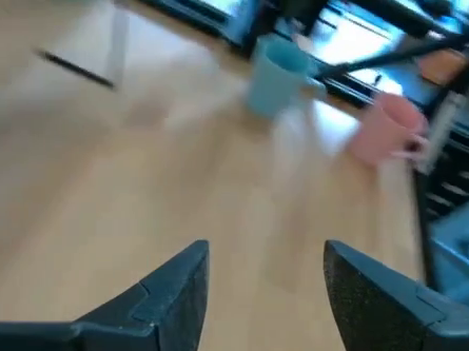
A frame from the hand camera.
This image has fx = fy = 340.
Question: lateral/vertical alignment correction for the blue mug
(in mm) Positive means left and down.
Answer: (-50, -43)

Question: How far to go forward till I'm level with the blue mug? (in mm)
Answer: 436

